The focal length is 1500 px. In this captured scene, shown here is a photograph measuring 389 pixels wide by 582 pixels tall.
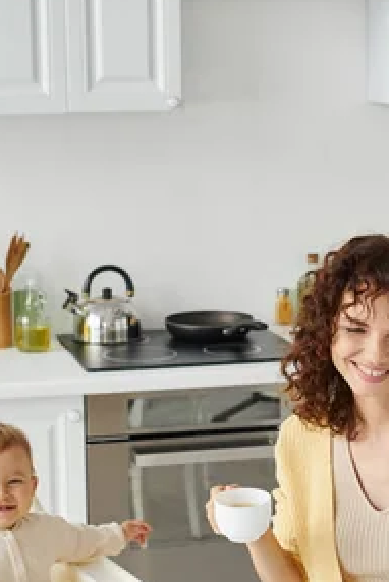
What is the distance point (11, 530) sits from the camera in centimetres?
260

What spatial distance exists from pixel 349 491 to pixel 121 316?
1664 millimetres

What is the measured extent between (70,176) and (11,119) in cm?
23

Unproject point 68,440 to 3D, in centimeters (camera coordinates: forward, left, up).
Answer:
(367, 31, -37)

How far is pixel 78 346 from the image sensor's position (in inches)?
158

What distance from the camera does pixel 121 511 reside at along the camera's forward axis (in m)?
3.71

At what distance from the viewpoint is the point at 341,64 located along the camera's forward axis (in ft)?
14.2

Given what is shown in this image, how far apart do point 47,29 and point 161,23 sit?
0.29 metres

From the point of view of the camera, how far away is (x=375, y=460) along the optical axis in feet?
8.03

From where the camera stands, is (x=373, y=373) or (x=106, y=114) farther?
(x=106, y=114)

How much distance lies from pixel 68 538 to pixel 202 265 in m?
1.79

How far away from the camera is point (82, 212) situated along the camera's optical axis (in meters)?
4.20

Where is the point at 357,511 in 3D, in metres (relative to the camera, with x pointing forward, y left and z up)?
(2.41, -0.26, -0.36)

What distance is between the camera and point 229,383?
12.2 feet

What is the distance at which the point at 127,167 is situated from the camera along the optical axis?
4.22 meters

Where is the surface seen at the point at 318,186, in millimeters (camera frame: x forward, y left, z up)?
(4352, -362, 305)

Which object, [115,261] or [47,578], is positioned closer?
[47,578]

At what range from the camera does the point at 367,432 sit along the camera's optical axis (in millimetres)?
2464

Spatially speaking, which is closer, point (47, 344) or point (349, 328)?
point (349, 328)

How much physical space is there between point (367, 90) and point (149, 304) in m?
0.89

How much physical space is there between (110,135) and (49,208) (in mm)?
266
